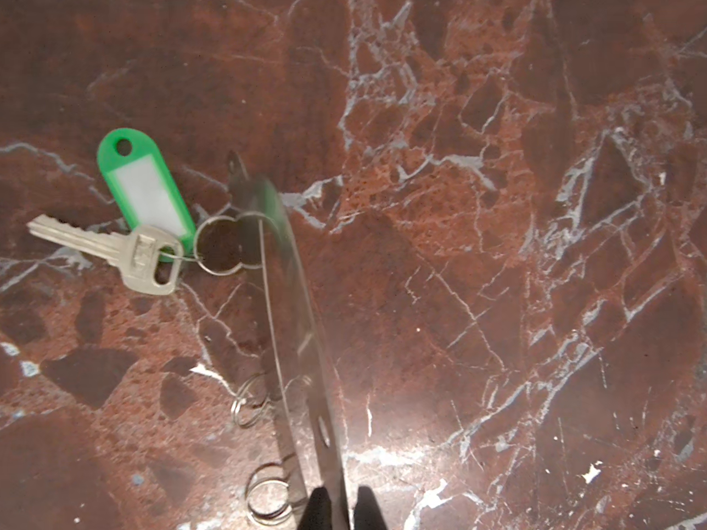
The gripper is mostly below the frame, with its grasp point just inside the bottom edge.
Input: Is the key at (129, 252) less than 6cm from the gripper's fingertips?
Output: No.
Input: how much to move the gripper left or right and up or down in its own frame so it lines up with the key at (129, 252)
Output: 8.2cm left / 3.8cm up.
